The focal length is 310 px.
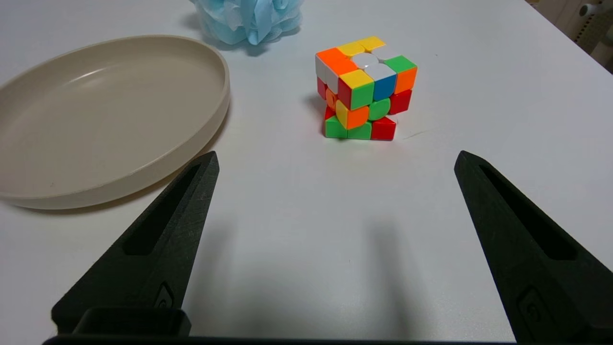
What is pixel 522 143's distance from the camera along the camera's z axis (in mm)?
252

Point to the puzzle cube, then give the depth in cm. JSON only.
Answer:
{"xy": [366, 89], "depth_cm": 22.0}

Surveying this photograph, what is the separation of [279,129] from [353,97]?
0.079m

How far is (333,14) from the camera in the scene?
0.434 m

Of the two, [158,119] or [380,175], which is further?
[158,119]

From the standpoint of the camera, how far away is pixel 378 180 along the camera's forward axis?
232mm

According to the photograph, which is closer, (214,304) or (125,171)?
(214,304)

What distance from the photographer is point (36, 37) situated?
42.4cm

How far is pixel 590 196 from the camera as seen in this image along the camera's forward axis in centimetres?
21.3

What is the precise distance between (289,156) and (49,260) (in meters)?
0.174

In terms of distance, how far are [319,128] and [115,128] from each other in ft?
0.596

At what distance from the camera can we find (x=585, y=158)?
0.237m

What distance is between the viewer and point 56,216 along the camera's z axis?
21.8 cm

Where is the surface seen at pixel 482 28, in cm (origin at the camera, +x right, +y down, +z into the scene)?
(21.8, -18.7, 39.0)

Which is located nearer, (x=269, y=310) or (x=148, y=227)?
(x=148, y=227)

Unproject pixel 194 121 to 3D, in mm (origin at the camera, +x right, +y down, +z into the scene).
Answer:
(-101, -48, 276)

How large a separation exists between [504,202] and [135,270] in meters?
0.105

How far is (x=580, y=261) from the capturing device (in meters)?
0.076

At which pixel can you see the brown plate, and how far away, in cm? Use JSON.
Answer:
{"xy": [113, 117], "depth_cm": 28.6}
